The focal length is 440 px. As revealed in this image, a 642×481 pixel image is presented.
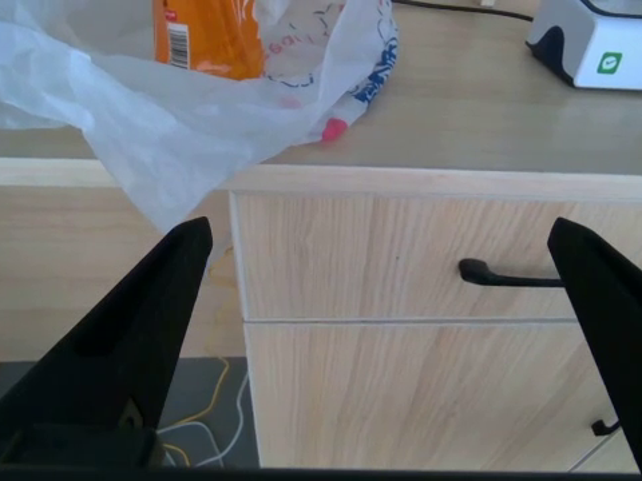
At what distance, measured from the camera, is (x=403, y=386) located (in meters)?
0.439

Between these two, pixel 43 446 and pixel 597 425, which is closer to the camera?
pixel 43 446

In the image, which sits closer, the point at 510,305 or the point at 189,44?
the point at 189,44

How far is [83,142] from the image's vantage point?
0.269 meters

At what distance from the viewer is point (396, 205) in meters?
0.279

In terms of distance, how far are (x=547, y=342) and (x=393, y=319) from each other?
157mm

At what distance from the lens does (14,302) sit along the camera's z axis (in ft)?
3.469

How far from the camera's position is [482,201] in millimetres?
278

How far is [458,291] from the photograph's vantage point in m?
0.341

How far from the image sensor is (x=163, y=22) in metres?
0.264

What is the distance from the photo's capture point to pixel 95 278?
1008mm

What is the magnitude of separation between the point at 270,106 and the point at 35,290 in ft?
3.307

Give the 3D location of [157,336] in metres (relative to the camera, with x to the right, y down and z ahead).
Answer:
(-0.034, 0.020, 0.095)

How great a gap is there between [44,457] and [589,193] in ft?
1.002

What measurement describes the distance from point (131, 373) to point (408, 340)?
0.327 m

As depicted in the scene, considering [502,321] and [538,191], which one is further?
[502,321]

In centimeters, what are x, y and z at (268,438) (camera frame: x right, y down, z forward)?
(-6.0, 22.9, 51.0)

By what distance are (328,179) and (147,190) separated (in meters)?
0.103

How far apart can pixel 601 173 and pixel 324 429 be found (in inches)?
15.22

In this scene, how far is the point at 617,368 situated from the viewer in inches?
3.64

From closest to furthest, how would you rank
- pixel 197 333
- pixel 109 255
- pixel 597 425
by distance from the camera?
pixel 597 425 < pixel 109 255 < pixel 197 333

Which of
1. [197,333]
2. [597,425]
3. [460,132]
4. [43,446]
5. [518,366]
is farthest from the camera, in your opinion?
[197,333]

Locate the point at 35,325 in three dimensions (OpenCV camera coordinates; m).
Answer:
(-0.696, 0.208, 1.118)
